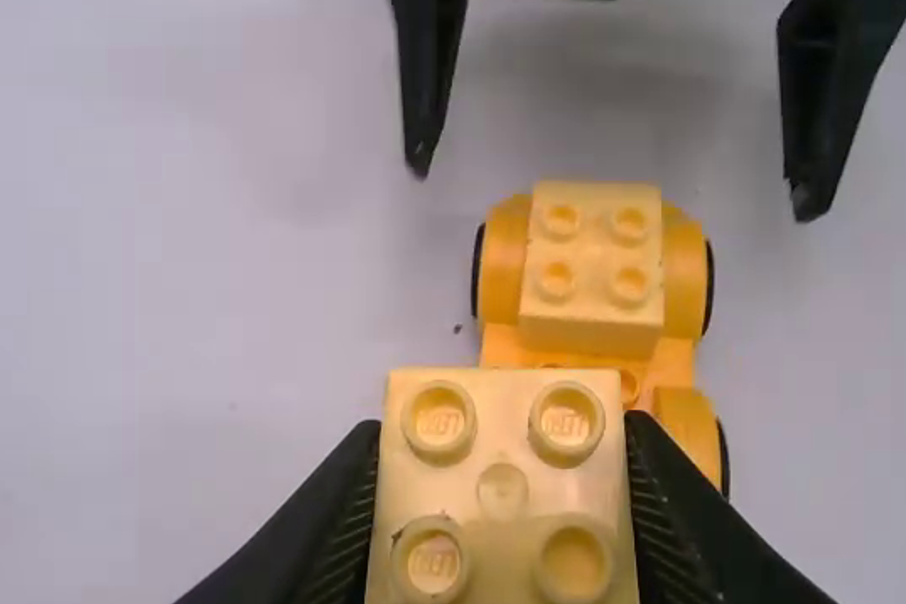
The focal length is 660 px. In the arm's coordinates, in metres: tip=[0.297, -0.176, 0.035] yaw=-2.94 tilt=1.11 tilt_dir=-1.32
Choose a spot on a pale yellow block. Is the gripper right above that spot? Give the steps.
Pale yellow block: at (503, 478)
Spot straight below the gripper: (503, 453)
Gap right in the image ~ 0.002 m
Gap up in the image ~ -0.006 m
Image right, in the arm's axes = (cos(yaw), sin(yaw)) = (cos(-2.94), sin(-2.94)) = (-0.980, -0.200)
Image up, in the arm's axes = (-sin(yaw), cos(yaw)) = (0.200, -0.980)
Move = gap right * image right + gap up * image up = 0.002 * (-0.980, -0.200) + (-0.006) * (0.200, -0.980) = (-0.003, 0.005) m
New position = tip + move = (0.297, -0.176) + (-0.003, 0.005) = (0.294, -0.171) m
Distance to move = sqrt((-0.003)**2 + 0.005**2) = 0.006 m
Lined up (within 0.02 m)? 0.006 < 0.02, so yes
